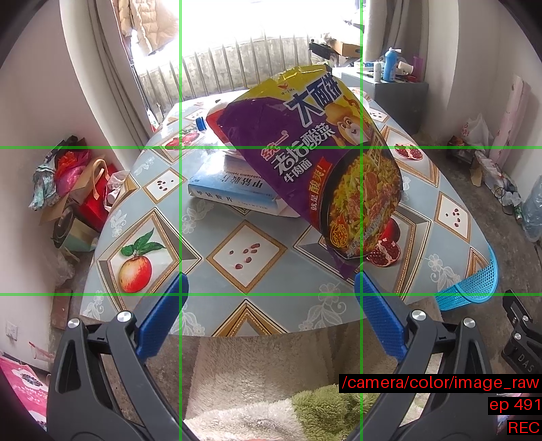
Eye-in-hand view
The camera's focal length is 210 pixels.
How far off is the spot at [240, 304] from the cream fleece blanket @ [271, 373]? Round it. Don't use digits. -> Eight centimetres.
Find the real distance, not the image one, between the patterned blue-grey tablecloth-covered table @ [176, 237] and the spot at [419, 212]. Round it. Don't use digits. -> Thirty-two centimetres.
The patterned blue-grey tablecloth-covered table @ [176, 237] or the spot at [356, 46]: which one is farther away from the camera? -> The spot at [356, 46].
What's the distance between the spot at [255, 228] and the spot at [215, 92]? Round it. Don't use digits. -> Two hundred thirty-four centimetres.
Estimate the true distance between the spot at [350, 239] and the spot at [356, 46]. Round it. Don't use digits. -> One hundred sixty-five centimetres.
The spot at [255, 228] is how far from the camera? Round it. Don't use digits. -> Twenty-five centimetres.
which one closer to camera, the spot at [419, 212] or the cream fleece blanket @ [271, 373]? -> The cream fleece blanket @ [271, 373].
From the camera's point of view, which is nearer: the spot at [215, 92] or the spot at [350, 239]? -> The spot at [350, 239].
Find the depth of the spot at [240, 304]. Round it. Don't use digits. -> Nineteen centimetres.
